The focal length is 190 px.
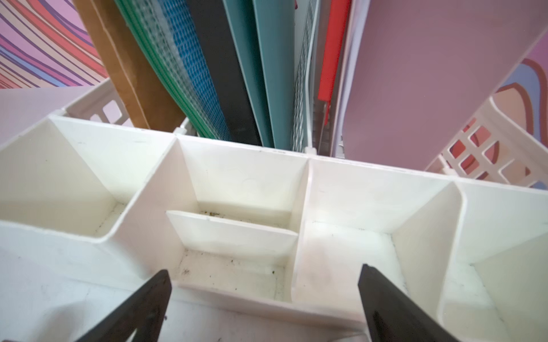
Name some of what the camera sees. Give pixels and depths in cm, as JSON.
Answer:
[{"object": "white desk organizer", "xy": [231, 228], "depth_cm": 11.9}]

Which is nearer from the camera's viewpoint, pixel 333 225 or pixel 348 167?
pixel 348 167

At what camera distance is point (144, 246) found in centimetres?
9.9

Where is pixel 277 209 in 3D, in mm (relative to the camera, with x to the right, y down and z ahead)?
(9, 28, 152)

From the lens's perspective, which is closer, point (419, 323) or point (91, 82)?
point (419, 323)

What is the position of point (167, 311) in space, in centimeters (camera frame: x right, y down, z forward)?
(-4.4, 5.8, 8.5)

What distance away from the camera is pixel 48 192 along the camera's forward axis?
0.12 m

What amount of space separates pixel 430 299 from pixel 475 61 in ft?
0.40

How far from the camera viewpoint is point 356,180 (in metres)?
0.12

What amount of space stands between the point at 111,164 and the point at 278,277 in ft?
0.49

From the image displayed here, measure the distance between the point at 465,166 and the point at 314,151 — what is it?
0.574 ft

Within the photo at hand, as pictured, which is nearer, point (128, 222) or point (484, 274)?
point (128, 222)

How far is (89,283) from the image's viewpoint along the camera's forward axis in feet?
0.45

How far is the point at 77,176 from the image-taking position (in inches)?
5.45

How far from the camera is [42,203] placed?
119 millimetres

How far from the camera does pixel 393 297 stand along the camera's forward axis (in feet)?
0.23

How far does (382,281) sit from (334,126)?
7.8 cm

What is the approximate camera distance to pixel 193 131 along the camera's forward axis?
13.6 centimetres
